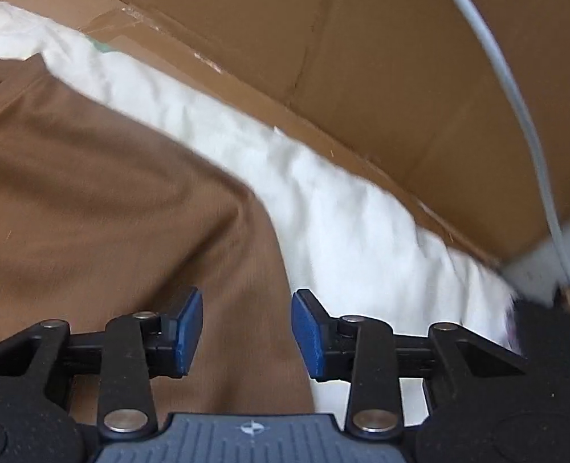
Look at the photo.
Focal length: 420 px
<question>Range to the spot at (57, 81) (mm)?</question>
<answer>262</answer>
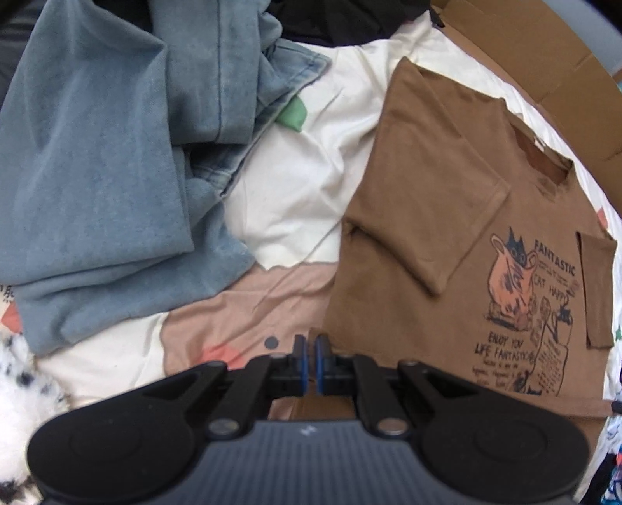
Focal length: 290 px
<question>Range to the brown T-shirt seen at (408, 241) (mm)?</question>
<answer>226</answer>
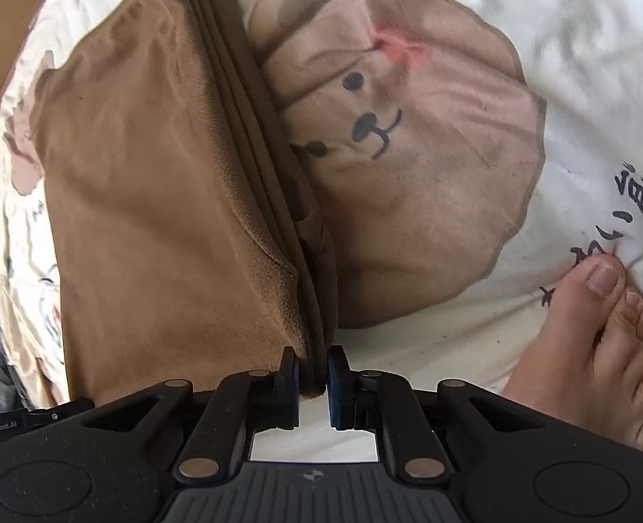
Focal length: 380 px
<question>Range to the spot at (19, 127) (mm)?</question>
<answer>396</answer>
